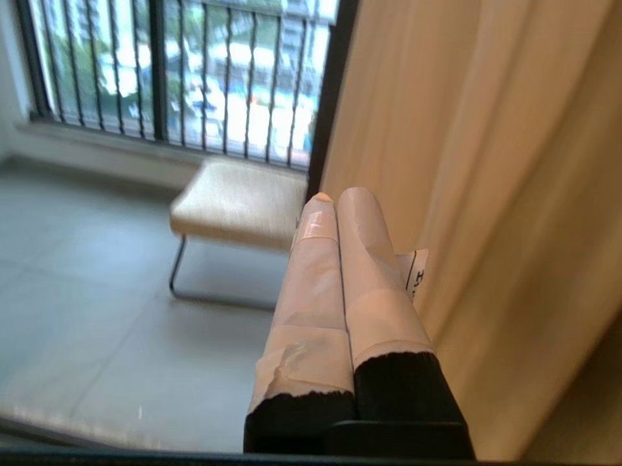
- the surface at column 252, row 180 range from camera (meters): 1.99
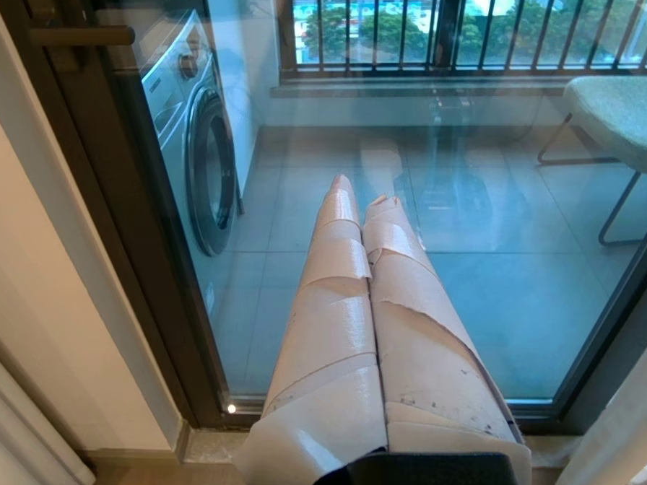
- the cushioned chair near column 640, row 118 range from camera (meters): 0.67
